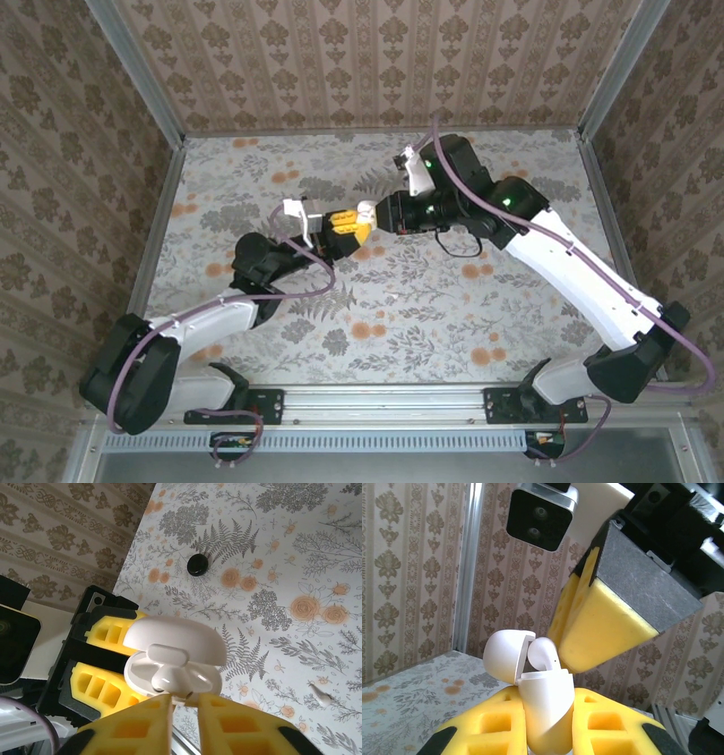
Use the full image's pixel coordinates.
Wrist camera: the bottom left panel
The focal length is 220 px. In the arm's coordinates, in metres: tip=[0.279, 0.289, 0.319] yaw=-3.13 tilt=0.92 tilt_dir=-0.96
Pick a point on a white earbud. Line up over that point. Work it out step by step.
White earbud: pixel (170, 678)
Going straight down, the gripper lands at: (185, 703)
Offset right in the picture: about -0.003 m
Offset up in the picture: about 0.010 m
Picture right, in the arm's axes = (cos(yaw), sin(yaw)) = (cos(-3.13), sin(-3.13)) = (-1.000, -0.012)
Picture up, in the arm's axes = (-sin(yaw), cos(yaw)) = (0.012, -1.000)
Move = offset right * picture right + offset up * picture up = -0.003 * (-1.000, -0.012) + 0.010 * (0.012, -1.000) = (0.003, -0.010) m
Goal = tip + move = (0.279, 0.289) + (0.003, -0.010) = (0.282, 0.279) m
Length of the move = sqrt(0.003^2 + (-0.010)^2) = 0.010 m
Lined up before the move (within 0.02 m)? 0.010 < 0.02, so yes
